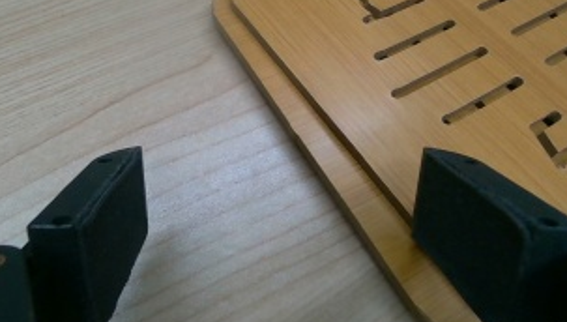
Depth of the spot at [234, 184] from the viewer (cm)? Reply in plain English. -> The spot at [234, 184] has a depth from the camera of 12.0 centimeters.
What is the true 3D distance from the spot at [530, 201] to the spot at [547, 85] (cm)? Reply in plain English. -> The segment joining the spot at [530, 201] and the spot at [547, 85] has a length of 9.0 centimeters.
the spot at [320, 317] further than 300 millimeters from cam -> No
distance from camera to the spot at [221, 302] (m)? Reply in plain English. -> The estimated depth of the spot at [221, 302] from the camera is 0.104 meters.
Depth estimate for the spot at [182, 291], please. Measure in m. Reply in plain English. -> The spot at [182, 291] sits 0.104 meters from the camera.
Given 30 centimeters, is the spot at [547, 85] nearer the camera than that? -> Yes
